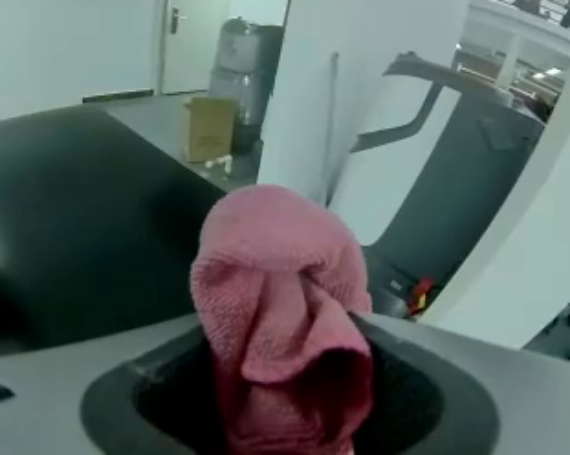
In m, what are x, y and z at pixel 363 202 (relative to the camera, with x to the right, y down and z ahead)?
(0.356, -0.107, 1.224)

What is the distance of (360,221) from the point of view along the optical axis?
1271 mm

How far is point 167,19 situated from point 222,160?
223.1cm

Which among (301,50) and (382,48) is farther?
(382,48)

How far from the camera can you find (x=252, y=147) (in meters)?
2.23

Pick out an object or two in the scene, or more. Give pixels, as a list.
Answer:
- cloth [281, 329]

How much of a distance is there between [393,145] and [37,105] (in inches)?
129.73

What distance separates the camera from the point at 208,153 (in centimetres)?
207.4

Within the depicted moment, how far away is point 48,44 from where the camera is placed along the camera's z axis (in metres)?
1.83

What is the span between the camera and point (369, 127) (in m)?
1.12

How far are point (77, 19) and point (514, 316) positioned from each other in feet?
12.20

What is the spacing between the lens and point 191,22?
9.233ft

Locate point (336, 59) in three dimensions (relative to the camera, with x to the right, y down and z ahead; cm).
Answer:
(21.4, -68.1, 99.0)

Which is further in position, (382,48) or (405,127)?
(382,48)

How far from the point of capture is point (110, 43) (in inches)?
90.72

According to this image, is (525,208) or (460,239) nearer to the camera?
(525,208)

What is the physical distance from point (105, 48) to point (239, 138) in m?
1.97

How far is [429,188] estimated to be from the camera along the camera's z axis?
3.249 ft
